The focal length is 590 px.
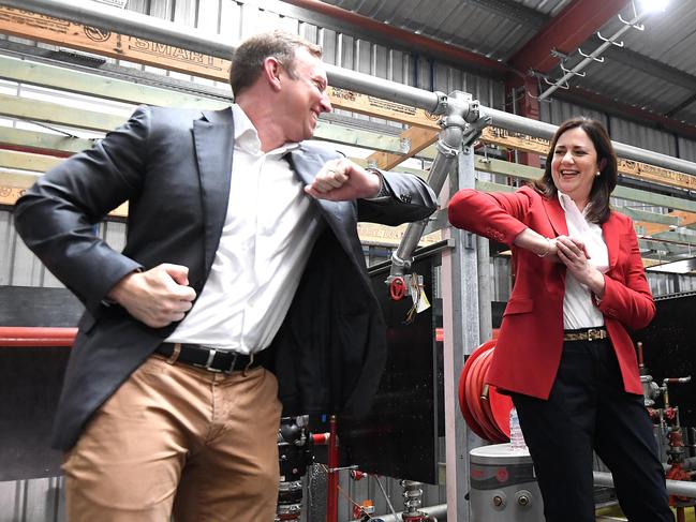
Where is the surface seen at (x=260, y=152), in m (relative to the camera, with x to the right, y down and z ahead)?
(-0.19, -0.24, 1.29)

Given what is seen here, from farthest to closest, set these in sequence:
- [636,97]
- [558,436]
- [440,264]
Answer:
[636,97], [440,264], [558,436]

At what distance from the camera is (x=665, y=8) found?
20.8 feet

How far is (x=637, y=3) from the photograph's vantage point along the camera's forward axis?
6082 mm

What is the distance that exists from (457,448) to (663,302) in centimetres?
214

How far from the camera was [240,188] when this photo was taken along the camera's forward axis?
3.99ft

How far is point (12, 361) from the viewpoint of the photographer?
3285 mm

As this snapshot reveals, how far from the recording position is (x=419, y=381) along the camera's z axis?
287cm

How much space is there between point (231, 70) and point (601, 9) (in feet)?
19.1

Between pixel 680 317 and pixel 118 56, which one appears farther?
pixel 680 317

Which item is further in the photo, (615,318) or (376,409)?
(376,409)

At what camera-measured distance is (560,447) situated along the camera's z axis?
153 centimetres

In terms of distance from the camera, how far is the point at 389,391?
3094 mm

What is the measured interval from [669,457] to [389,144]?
3.24 m

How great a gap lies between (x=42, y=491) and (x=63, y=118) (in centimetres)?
290

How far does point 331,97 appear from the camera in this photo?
3459mm

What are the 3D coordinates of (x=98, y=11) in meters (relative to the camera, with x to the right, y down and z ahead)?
(-0.83, -0.83, 1.96)

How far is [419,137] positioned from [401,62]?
134 inches

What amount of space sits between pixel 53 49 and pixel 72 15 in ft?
12.0

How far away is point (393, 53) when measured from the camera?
274 inches

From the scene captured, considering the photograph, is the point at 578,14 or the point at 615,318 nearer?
the point at 615,318

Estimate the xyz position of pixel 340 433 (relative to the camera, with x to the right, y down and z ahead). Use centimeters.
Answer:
(-5, 106, 360)

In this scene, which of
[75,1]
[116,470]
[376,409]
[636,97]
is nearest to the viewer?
[116,470]
